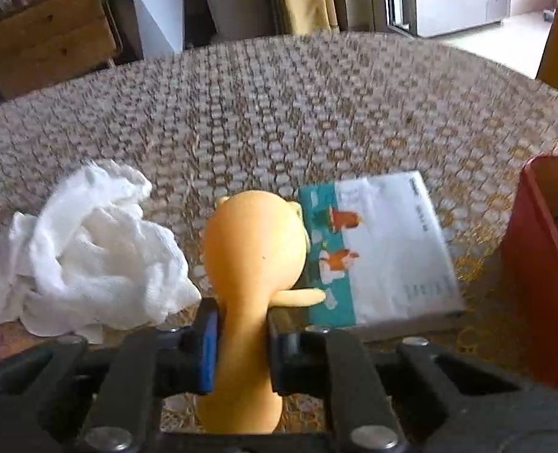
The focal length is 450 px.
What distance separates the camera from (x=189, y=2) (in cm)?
167.9

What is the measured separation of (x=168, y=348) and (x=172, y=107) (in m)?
0.412

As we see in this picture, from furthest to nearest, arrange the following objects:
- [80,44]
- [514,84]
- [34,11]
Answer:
1. [80,44]
2. [34,11]
3. [514,84]

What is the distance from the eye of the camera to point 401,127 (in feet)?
1.231

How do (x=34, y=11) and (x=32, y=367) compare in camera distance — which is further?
(x=34, y=11)

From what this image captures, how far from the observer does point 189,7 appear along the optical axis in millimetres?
1699

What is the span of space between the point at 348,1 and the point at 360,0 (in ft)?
0.148

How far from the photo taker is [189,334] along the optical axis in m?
0.099

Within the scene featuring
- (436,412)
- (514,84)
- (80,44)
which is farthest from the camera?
(80,44)

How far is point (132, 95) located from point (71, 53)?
1.240 metres

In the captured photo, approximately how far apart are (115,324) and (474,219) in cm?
24.4

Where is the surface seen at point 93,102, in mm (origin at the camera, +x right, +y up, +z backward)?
(-229, 153, -511)

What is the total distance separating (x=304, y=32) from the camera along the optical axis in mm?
1517

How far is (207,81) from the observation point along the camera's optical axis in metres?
0.496

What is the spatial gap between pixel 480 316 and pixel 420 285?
4.4 centimetres

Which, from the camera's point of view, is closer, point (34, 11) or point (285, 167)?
point (285, 167)

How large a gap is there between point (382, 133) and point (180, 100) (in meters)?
0.230

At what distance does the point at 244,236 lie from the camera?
13.4cm

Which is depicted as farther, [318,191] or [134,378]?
[318,191]

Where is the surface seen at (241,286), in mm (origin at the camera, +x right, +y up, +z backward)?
(-10, -17, -127)

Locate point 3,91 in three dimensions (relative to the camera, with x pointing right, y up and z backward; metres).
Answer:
(-1.049, 0.511, -1.438)

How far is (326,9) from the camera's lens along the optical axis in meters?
1.482

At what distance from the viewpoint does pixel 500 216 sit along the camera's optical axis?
286 millimetres
